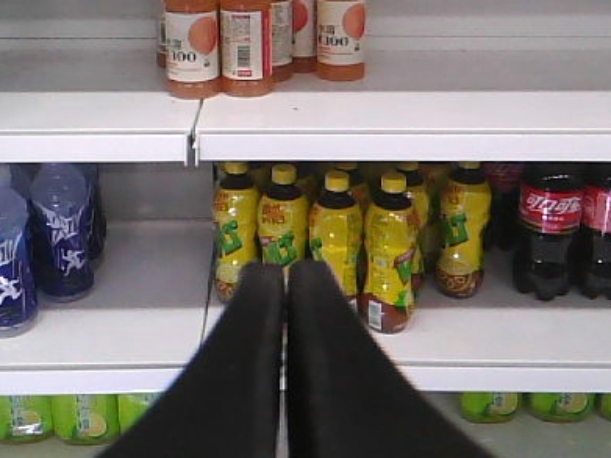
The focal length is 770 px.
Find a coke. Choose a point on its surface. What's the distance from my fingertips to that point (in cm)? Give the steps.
Where the fingertips would meet: at (280, 320), depth ≈ 12.0 cm
Coke: at (550, 208), depth ≈ 100.4 cm
Ahead = object depth - fingertip depth = 100.4 - 12.0 = 88.4 cm
Right of the fingertips ≈ 35.1 cm
Down from the fingertips ≈ 7.5 cm
Distance = √(ahead² + right² + down²) = √(88.4² + 35.1² + 7.5²) = 95.4 cm
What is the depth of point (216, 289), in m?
1.054
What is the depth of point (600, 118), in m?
0.861
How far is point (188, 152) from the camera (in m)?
0.826
